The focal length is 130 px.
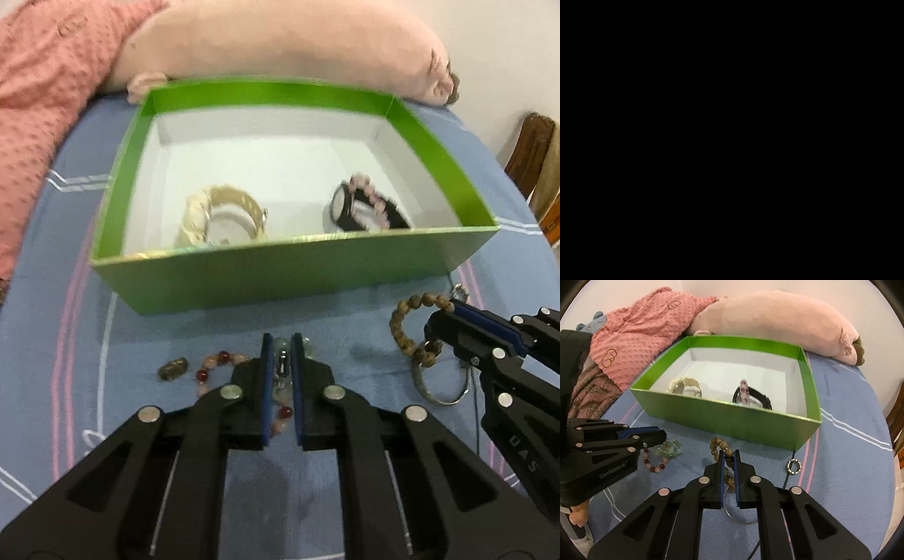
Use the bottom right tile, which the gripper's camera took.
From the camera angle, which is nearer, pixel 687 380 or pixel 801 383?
pixel 801 383

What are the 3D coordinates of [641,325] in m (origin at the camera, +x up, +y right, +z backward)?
(0.329, -0.307, -0.292)

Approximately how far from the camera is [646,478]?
0.155m

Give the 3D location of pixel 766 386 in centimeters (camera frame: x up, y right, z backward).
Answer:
(6.8, 7.4, -25.1)

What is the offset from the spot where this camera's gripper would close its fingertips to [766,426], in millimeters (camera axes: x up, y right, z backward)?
(29, 39, -16)

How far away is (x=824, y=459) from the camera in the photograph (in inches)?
6.23

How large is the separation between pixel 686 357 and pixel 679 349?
0.042 metres

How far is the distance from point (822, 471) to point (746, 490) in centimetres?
14.9

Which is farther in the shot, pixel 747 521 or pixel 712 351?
pixel 712 351

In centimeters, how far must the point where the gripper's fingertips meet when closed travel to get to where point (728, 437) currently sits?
6.4

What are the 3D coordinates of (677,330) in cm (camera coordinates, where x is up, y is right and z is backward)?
(33.3, -19.4, -38.1)

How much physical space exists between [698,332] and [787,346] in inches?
12.52

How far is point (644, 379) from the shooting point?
0.193 metres

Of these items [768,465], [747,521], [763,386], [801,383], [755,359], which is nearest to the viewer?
[747,521]

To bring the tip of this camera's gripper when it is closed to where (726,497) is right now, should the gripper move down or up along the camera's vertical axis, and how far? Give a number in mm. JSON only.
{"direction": "down", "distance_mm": 58}

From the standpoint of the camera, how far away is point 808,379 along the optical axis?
0.172m

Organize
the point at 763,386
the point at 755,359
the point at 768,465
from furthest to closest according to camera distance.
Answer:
the point at 755,359, the point at 763,386, the point at 768,465

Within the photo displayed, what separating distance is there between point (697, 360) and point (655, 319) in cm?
27.5

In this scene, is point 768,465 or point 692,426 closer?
point 768,465

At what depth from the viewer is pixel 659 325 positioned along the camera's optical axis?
1.066ft

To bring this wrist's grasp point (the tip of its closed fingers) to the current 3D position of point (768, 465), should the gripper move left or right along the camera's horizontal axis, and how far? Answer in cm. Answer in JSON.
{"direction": "right", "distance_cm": 5.0}

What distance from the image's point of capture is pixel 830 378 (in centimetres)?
27.3

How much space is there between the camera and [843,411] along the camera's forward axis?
207 mm

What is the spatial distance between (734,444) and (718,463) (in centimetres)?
8.7

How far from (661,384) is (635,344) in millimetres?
222

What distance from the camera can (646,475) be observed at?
15.7 cm

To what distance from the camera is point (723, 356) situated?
0.975 feet
